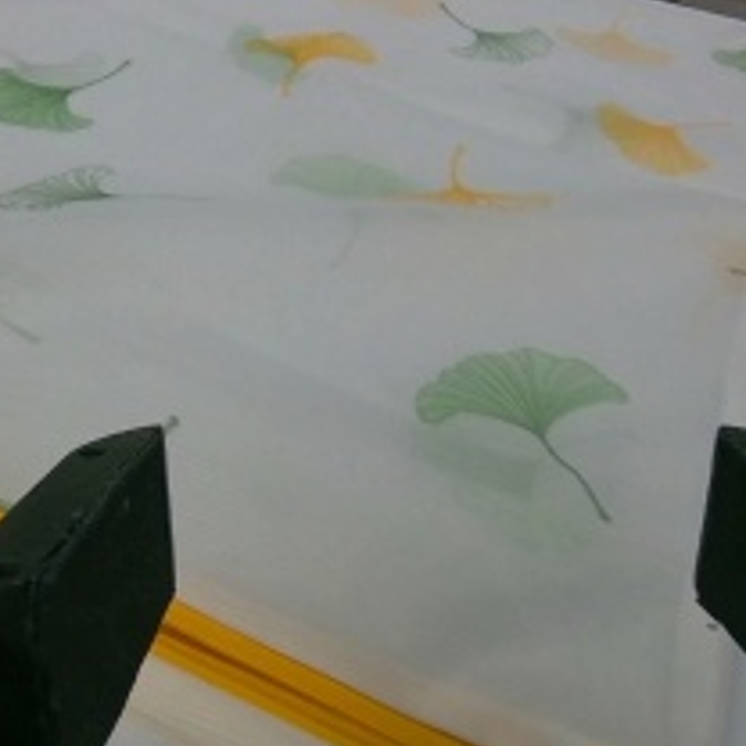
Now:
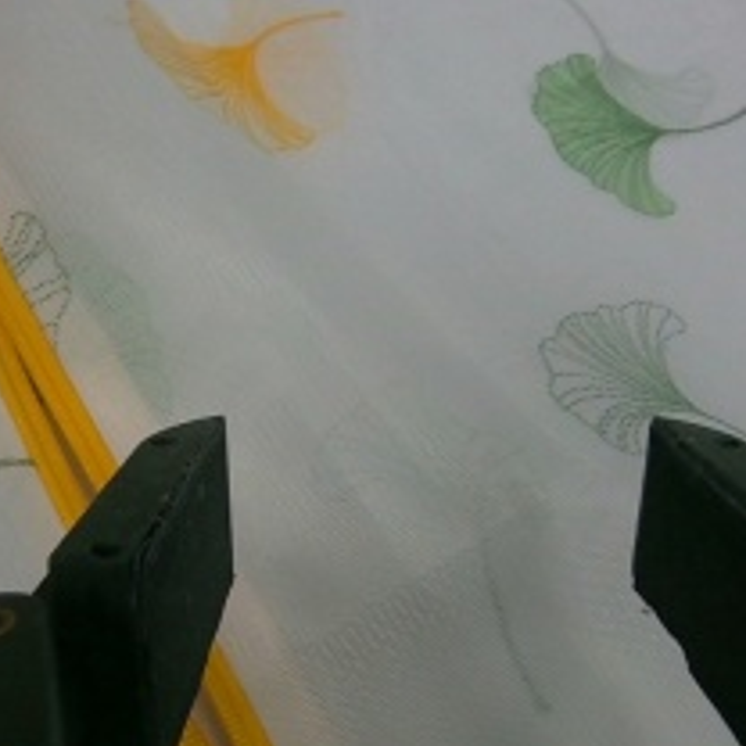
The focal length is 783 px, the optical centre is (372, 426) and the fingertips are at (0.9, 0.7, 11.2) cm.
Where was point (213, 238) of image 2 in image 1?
out of view
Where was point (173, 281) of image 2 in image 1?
out of view
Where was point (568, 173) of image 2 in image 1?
[8, 128]
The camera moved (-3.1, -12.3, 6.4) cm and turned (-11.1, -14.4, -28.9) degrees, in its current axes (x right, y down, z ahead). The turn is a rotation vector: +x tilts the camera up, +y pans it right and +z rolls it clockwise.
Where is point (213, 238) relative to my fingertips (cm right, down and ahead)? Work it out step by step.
Match in image 1: out of view, so can't triangulate
Depth ≈ 16.3 cm
Right of the camera = (x - centre x) · depth / focal length = (213 - 372) · 16.3 / 783 = -3.3 cm
Down from the camera = (y - centre y) · depth / focal length = (238 - 426) · 16.3 / 783 = -3.9 cm
Offset = (right, down, depth) - fingertips = (-3.3, -3.9, 16.3) - (0.9, 0.7, 11.2) = (-4.2, -4.6, 5.1) cm
Would closing now pinch that exact spot? no
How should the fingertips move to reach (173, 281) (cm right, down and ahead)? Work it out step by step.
Match in image 1: out of view, so can't triangulate
Depth ≈ 15.7 cm
Right of the camera = (x - centre x) · depth / focal length = (173 - 372) · 15.7 / 783 = -4.0 cm
Down from the camera = (y - centre y) · depth / focal length = (281 - 426) · 15.7 / 783 = -2.9 cm
Offset = (right, down, depth) - fingertips = (-4.0, -2.9, 15.7) - (0.9, 0.7, 11.2) = (-4.9, -3.6, 4.5) cm
Would closing now pinch that exact spot? no
